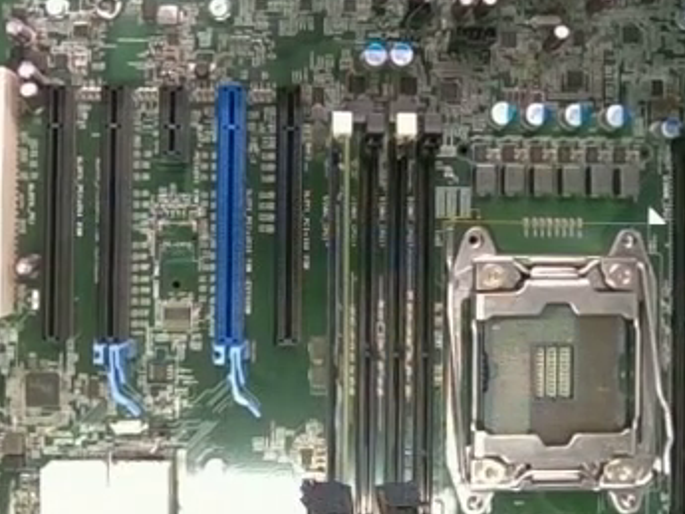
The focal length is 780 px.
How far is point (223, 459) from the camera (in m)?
0.279
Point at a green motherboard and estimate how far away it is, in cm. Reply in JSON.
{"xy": [116, 457], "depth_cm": 27.7}
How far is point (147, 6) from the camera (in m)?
0.282
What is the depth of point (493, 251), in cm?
28.1
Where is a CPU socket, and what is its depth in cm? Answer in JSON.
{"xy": [556, 405], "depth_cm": 28.0}
